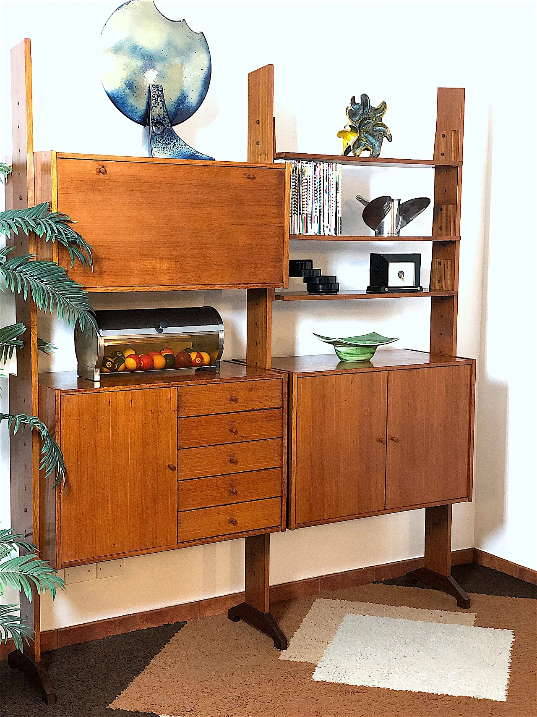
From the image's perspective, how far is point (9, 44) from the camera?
8.45 ft

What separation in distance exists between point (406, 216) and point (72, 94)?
128 centimetres

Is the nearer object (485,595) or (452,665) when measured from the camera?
(452,665)

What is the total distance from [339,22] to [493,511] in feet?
7.19

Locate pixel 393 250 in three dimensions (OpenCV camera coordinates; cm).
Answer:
(53, -46, 342)

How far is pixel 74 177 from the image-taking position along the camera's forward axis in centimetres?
231

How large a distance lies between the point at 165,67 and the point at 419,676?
7.00 ft

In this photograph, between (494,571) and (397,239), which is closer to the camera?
(397,239)

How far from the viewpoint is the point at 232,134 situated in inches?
118

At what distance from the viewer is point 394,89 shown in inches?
130

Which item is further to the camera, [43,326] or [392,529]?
[392,529]

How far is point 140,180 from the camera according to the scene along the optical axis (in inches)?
95.3

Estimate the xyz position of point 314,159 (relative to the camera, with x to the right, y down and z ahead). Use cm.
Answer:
(16, -71, 289)

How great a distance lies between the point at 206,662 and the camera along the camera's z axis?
2.70 m

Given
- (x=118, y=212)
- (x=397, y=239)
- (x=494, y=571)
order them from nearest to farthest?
(x=118, y=212) → (x=397, y=239) → (x=494, y=571)

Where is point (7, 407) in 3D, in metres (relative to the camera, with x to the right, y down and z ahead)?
(-0.86, 0.16, 2.65)

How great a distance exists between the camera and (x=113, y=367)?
2.53 metres

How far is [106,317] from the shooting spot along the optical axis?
252cm

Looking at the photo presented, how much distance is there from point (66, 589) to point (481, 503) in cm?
191

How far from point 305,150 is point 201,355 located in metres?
0.98

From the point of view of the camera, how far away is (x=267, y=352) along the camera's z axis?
282cm

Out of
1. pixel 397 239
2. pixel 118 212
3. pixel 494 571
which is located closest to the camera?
pixel 118 212

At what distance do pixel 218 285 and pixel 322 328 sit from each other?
2.49 feet
